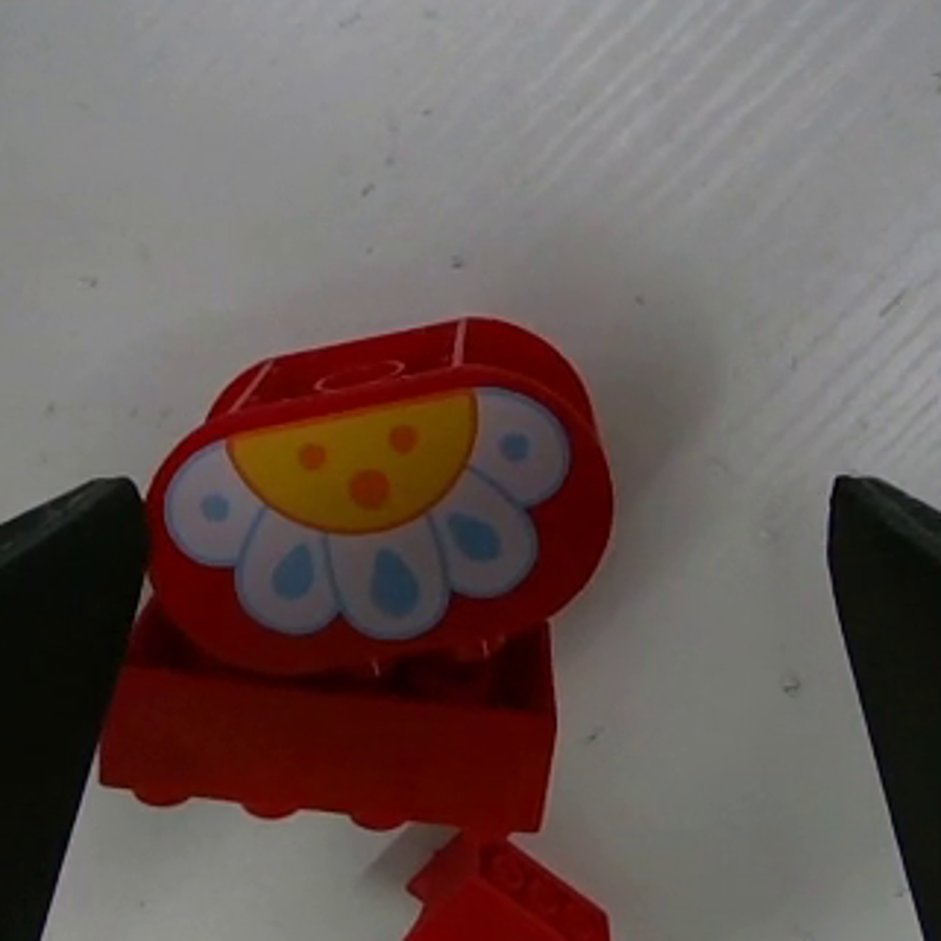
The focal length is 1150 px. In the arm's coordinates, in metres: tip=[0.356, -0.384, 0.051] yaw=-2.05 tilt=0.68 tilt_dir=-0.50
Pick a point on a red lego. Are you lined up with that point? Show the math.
Red lego: at (499, 921)
Going straight down, the gripper lands at: (479, 498)
Gap right in the image ≈ 0.001 m
Gap up in the image ≈ -0.080 m
Image right, in the arm's axes = (cos(yaw), sin(yaw)) = (cos(-2.05), sin(-2.05)) = (-0.461, -0.887)
Image up, in the arm's axes = (-sin(yaw), cos(yaw)) = (0.887, -0.461)
Move = gap right × image right + gap up × image up = 0.001 × (-0.461, -0.887) + (-0.080) × (0.887, -0.461) = (-0.071, 0.036) m
Goal = tip + move = (0.356, -0.384) + (-0.071, 0.036) = (0.285, -0.348) m
Distance to move = √((-0.071)² + 0.036²) = 0.080 m
Lined up (within 0.02 m)? 0.080 ≥ 0.02, so no
